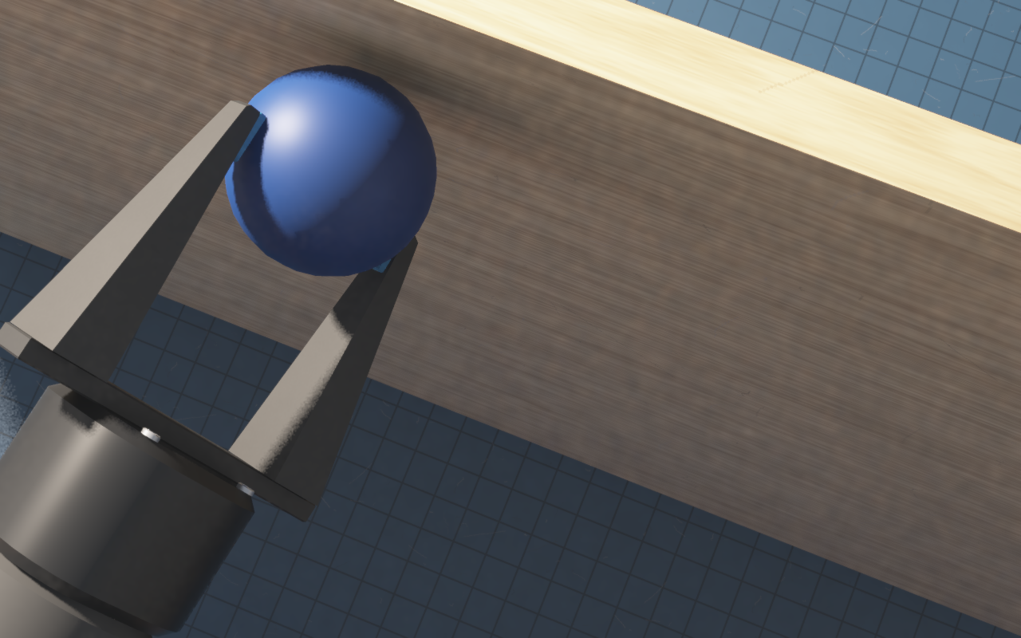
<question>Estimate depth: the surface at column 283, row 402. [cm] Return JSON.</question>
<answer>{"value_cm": 46.5}</answer>
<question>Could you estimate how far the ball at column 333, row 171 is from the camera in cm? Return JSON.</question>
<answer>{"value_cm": 42.2}</answer>
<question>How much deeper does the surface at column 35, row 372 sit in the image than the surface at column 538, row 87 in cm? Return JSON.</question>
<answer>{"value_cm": 81.6}</answer>
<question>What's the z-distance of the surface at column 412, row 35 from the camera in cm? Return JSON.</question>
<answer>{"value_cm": 42.2}</answer>
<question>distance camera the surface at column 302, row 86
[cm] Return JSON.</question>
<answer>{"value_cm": 43.1}</answer>
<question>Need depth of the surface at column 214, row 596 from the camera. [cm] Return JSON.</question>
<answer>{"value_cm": 120.2}</answer>
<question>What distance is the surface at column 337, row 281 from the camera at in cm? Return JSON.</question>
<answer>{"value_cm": 85.2}</answer>
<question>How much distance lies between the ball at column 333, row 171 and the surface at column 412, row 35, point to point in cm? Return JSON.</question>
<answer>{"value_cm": 4.0}</answer>
